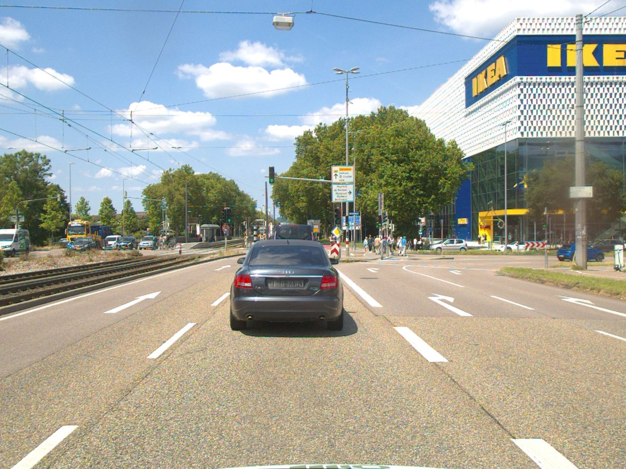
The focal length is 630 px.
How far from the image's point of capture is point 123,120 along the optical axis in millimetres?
29094

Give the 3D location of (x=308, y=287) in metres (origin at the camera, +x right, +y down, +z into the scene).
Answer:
(-0.06, 0.74, 9.12)

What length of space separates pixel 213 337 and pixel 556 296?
35.1 feet

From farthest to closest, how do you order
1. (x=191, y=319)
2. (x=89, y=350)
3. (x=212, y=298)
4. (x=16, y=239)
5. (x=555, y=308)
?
(x=16, y=239), (x=212, y=298), (x=555, y=308), (x=191, y=319), (x=89, y=350)

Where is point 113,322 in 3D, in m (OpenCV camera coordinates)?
(-3.49, 1.47, 11.00)

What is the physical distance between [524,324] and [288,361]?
5.34 meters

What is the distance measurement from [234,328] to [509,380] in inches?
181

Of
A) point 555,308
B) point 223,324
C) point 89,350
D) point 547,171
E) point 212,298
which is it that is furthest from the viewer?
point 547,171

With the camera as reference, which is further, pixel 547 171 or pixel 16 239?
pixel 547 171

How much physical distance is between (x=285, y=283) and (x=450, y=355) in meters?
2.57

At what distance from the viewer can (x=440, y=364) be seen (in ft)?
25.1

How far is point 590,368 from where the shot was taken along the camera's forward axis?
7.41 meters

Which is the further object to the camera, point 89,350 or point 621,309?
point 621,309

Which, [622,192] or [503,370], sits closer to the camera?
[503,370]

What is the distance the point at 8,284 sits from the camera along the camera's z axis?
22.0m

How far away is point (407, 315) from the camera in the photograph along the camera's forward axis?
40.5ft

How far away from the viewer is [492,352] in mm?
8349

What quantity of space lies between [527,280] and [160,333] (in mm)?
16321

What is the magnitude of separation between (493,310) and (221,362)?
748cm

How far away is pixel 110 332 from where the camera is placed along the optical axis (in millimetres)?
9813

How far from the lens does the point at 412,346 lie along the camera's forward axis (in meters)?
8.65

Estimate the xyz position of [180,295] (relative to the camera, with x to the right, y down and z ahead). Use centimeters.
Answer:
(-337, 148, 1607)

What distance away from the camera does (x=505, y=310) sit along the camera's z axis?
43.7ft
